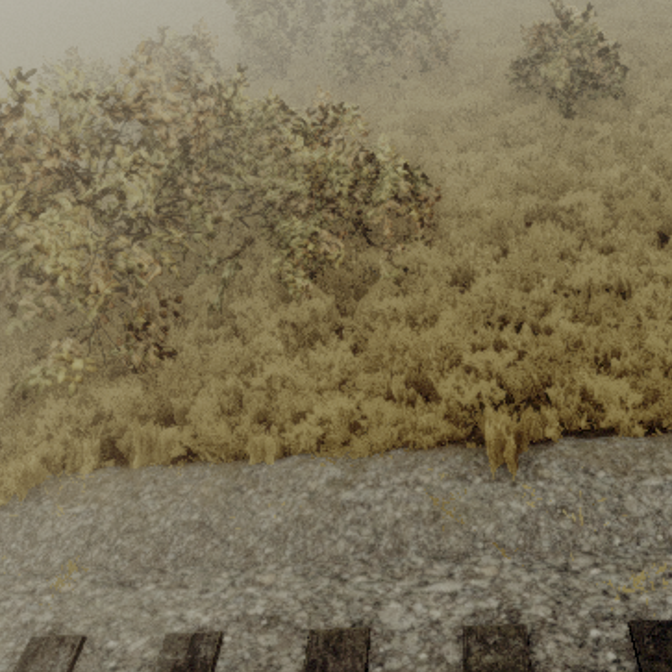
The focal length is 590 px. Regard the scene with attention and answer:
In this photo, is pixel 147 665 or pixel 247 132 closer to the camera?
pixel 147 665

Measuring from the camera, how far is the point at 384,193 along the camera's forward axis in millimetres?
7288

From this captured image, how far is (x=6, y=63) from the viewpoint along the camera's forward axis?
2442 centimetres

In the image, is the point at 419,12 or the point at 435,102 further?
the point at 419,12

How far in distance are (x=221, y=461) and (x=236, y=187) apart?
12.4ft

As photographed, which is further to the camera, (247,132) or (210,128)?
(247,132)

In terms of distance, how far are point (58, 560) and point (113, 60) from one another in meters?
22.1

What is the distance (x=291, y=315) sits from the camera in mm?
7356

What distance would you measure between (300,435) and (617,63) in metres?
8.67

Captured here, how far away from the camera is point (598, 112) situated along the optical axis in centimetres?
1006

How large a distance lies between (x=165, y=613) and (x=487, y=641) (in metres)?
2.32

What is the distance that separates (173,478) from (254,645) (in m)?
1.97

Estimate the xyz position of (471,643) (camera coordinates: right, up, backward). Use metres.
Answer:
(0.88, -1.90, -4.09)

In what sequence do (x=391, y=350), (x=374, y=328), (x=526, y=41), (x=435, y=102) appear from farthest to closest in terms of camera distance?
(x=435, y=102) > (x=526, y=41) > (x=374, y=328) > (x=391, y=350)

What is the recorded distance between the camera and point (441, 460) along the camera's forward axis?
17.8 feet

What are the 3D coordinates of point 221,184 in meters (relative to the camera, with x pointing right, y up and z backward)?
(-1.72, 2.34, -8.91)

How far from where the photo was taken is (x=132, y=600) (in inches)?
198

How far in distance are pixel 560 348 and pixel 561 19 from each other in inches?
297

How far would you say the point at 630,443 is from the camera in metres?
5.10

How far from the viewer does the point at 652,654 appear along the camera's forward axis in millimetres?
3765

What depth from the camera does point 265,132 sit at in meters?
8.74

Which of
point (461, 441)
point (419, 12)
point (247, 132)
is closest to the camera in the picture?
point (461, 441)

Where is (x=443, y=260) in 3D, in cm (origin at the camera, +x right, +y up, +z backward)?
(146, 105, -779)
